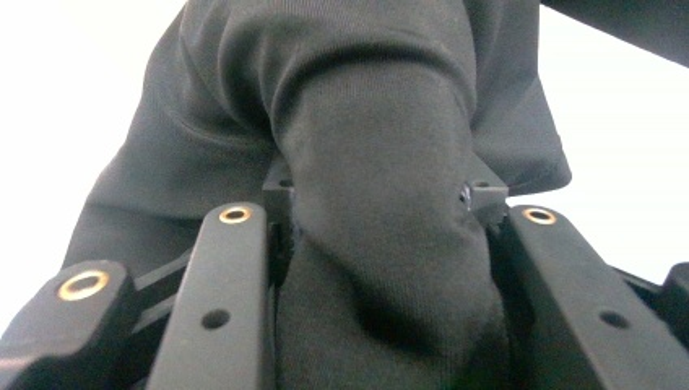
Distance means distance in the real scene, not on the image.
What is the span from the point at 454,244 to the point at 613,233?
11.21 inches

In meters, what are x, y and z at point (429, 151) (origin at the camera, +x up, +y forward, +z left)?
(0.009, 0.072, -0.018)

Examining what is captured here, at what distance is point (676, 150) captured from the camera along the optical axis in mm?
321

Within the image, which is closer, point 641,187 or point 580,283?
point 580,283

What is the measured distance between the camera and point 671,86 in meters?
0.36

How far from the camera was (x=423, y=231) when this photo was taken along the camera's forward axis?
67mm

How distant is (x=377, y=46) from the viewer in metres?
0.07

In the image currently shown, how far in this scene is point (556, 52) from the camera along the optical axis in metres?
0.38

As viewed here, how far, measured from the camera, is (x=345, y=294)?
68 mm

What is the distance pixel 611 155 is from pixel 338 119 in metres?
0.34

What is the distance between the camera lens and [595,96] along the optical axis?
0.35 metres

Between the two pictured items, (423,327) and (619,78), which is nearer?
(423,327)

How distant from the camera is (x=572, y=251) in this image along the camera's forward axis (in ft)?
0.23

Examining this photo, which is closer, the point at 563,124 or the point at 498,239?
the point at 498,239

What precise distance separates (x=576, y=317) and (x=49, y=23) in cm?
49.8

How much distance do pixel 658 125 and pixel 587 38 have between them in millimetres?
128

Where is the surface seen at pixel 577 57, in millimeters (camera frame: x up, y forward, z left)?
(147, 376, -253)

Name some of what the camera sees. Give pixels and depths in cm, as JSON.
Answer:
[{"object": "cloth", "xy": [382, 202], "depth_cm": 6.9}]
